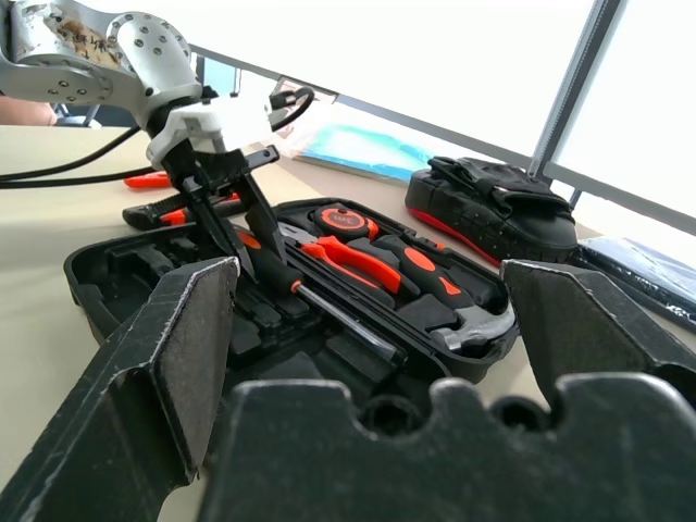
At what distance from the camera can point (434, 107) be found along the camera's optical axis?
0.988 m

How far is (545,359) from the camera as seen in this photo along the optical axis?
8.4cm

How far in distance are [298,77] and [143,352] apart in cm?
126.1

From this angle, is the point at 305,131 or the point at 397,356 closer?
the point at 397,356

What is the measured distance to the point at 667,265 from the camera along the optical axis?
50.7cm

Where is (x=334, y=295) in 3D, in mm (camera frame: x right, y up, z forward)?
(-7, -27, 312)

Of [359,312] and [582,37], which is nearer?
[359,312]

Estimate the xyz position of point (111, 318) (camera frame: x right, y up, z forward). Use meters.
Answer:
(-0.130, -0.033, 0.237)

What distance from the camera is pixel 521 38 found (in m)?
0.854

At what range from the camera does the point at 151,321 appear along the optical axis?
6.5cm

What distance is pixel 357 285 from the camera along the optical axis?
32.5 cm

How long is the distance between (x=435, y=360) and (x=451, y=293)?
0.306 ft

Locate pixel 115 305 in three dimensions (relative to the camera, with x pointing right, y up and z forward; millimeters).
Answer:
(-150, -31, 280)

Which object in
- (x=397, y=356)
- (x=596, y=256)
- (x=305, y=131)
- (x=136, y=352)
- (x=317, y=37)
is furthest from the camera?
(x=317, y=37)

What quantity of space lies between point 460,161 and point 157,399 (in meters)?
0.527

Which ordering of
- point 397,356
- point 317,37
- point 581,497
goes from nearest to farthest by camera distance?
point 581,497, point 397,356, point 317,37

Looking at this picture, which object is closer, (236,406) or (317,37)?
(236,406)

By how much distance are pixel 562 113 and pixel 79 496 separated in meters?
0.960

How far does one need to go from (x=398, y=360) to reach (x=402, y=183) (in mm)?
439

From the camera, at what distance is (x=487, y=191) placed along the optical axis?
18.74 inches

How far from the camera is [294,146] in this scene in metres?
0.679

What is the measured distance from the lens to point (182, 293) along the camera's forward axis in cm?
7.2
